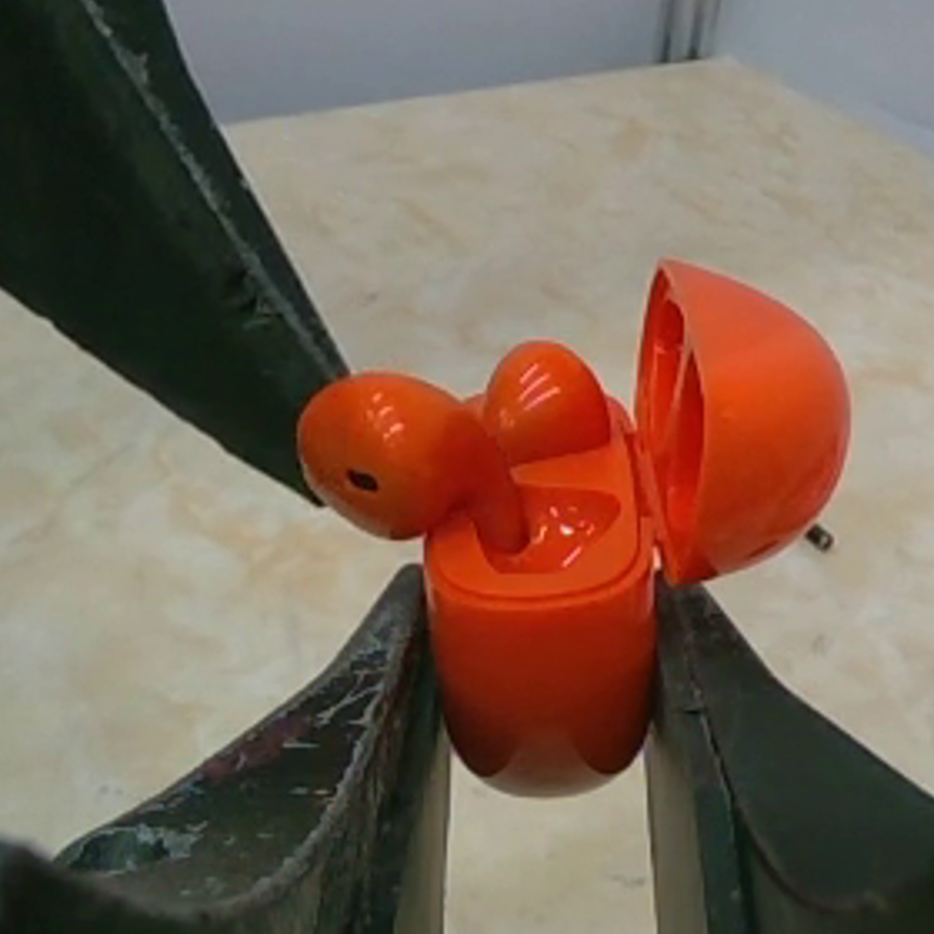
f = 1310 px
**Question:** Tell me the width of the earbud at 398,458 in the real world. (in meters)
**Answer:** The earbud at 398,458 has a width of 0.019 m.

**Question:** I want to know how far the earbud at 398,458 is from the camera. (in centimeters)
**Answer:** The earbud at 398,458 has a depth from the camera of 11.4 cm.

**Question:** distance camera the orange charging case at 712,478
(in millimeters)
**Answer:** Looking through the camera, the orange charging case at 712,478 is about 107 mm away.

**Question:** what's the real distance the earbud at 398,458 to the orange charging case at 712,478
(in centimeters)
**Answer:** The direct distance between the earbud at 398,458 and the orange charging case at 712,478 works out to 2.8 cm.

